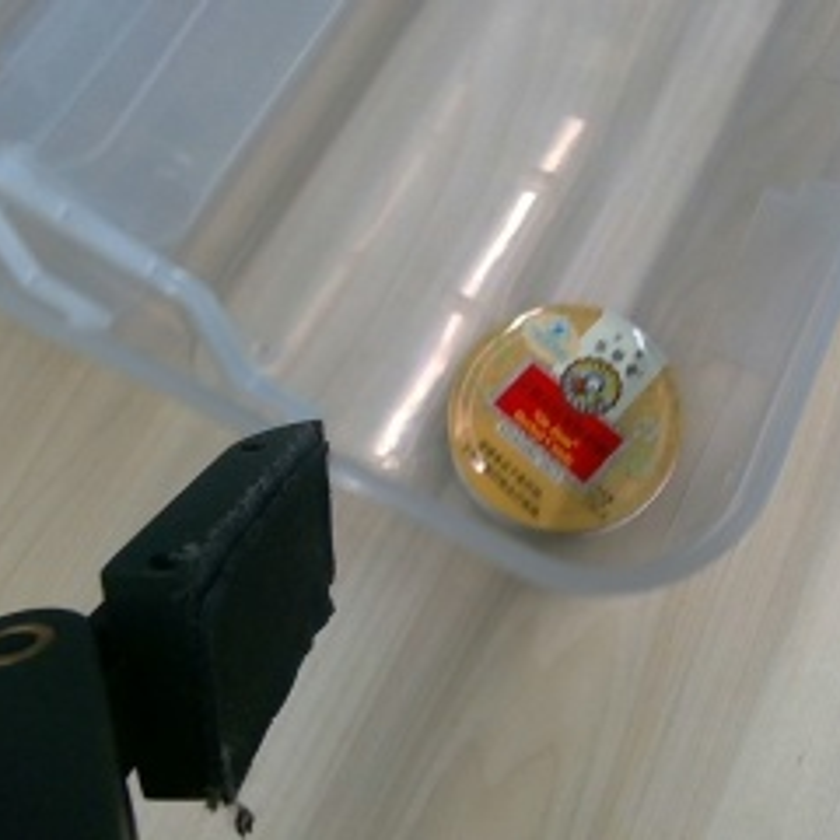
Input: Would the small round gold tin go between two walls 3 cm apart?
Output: no
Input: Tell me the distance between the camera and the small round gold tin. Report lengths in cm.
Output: 22.3
